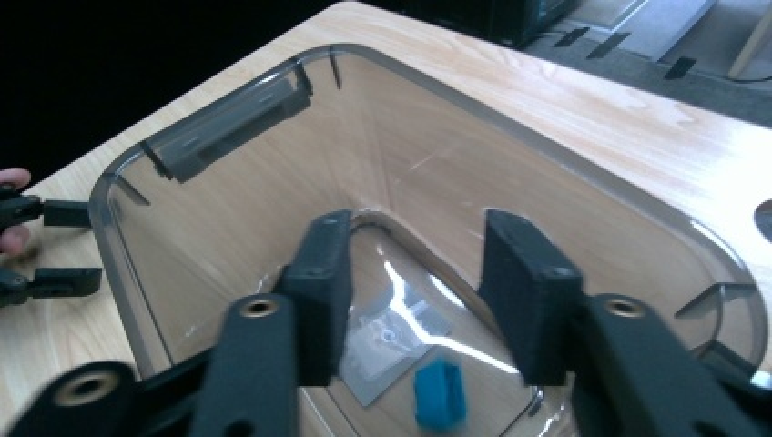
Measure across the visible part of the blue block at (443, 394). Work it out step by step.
True size ~ 2.6 cm
Opposite edges: (416, 396), (463, 393)
Apparent size = sqrt((463 - 416)**2 + (396 - 393)**2) = 47 px
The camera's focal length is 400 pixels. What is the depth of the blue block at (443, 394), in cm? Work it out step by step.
Distance = focal length * true size / apparent size = 400 * 2.6 / 47 = 22.1 cm
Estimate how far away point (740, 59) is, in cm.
120.9
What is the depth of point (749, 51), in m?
1.182
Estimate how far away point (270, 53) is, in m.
0.500
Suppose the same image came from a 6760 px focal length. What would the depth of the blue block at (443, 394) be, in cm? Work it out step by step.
Distance = focal length * true size / apparent size = 6760 * 2.6 / 47 = 374.0 cm
